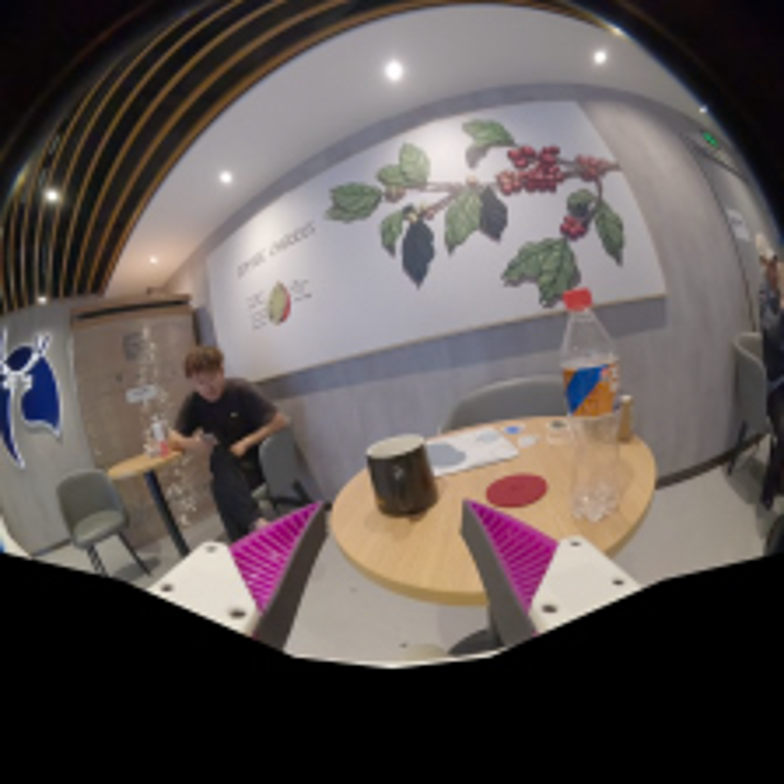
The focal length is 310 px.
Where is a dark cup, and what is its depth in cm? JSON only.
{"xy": [400, 474], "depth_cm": 39.7}
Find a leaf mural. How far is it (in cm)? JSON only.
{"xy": [474, 204], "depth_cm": 123.5}
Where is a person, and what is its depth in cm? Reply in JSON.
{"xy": [232, 435], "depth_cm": 158.4}
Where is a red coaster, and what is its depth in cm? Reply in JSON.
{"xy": [516, 488], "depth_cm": 40.0}
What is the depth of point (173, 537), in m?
1.34
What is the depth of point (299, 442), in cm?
210.1
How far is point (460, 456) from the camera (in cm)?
57.6
